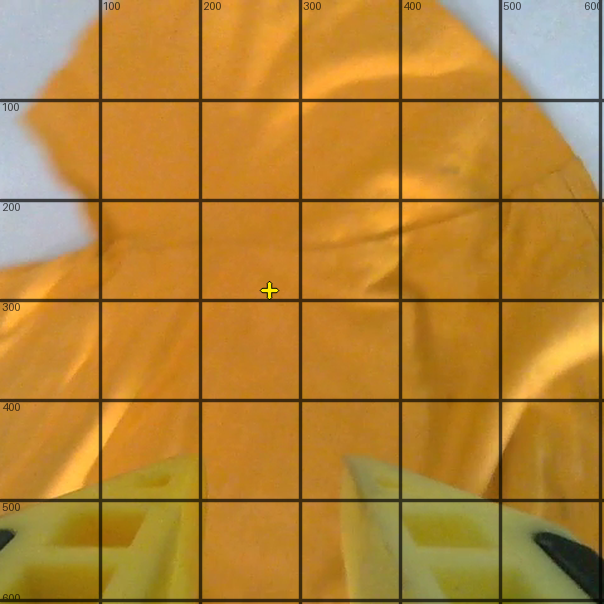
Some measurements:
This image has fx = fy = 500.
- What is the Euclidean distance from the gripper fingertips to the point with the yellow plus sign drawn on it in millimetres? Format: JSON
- {"value_mm": 128}
